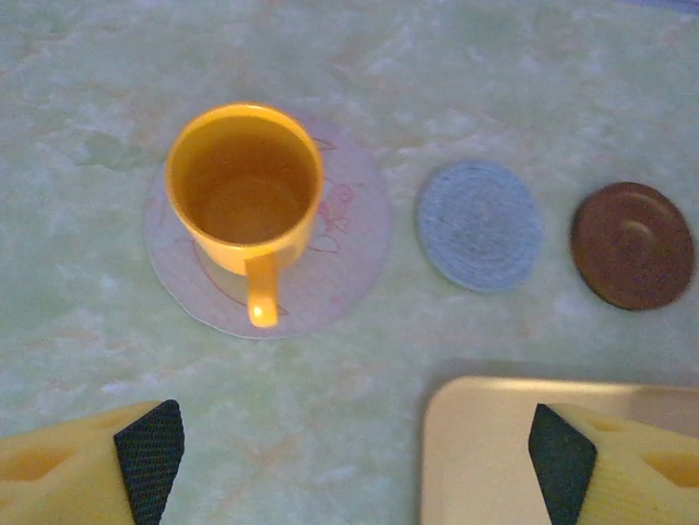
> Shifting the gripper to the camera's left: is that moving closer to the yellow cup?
Yes
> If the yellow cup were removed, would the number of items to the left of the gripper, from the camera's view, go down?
Yes
